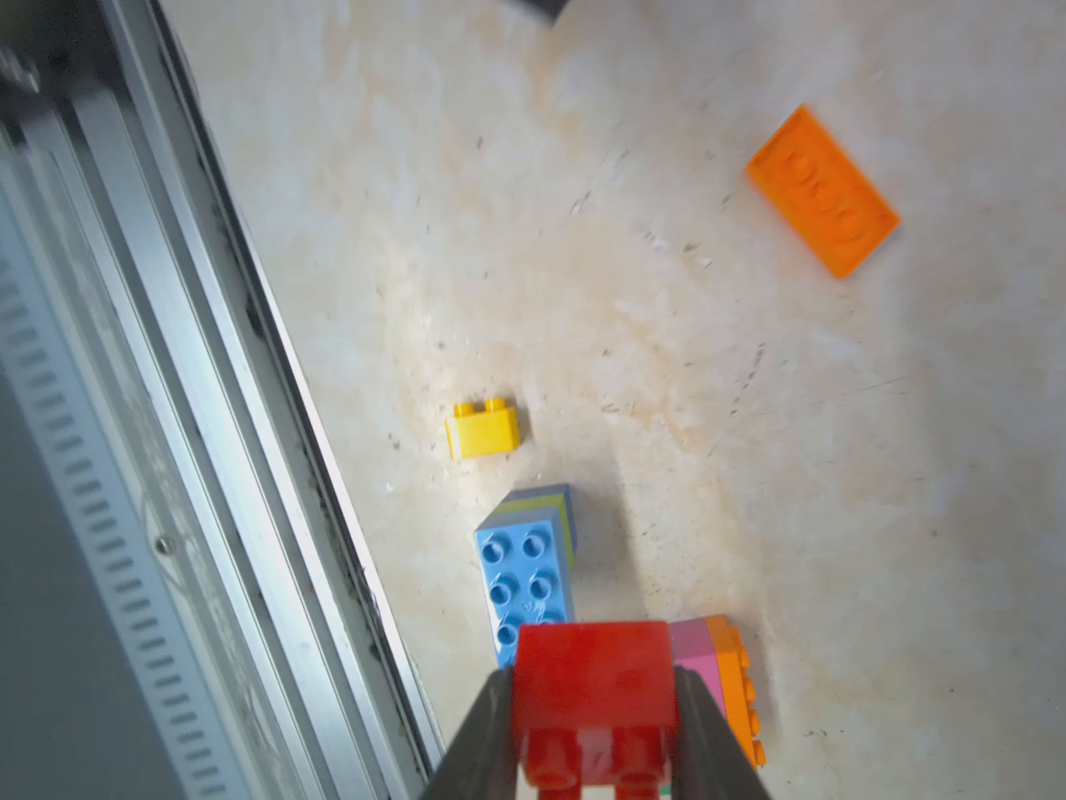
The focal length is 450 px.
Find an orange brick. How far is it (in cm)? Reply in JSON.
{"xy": [804, 173], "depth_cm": 19.6}
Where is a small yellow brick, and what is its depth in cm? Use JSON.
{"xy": [480, 435], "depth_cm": 21.6}
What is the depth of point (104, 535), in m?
0.244
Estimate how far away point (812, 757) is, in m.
0.238
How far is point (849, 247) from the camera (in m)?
0.199
